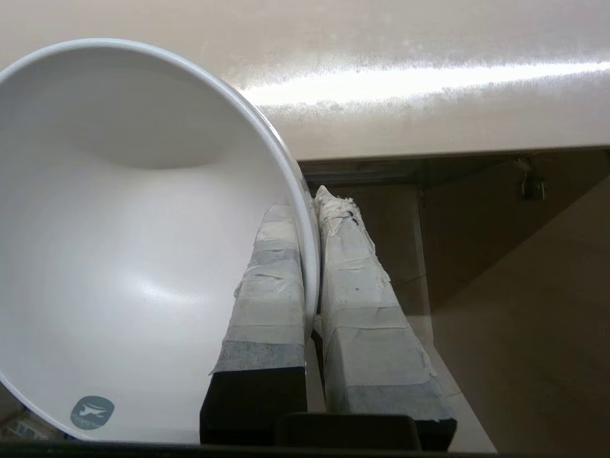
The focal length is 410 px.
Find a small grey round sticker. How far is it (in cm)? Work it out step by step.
Pixel: (91, 414)
Endpoints: (77, 402), (106, 422)
Size in the image = sqrt((106 - 77)^2 + (422 - 402)^2) = 35 px
Real size ≈ 1.2 cm
Distance = focal length * real size / size in the image = 410 * 1.2 / 35 = 14.1 cm
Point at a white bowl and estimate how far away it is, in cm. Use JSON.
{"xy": [119, 169], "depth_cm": 16.0}
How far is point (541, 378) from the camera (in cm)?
41.5
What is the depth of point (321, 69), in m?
0.26
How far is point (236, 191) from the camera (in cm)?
15.9
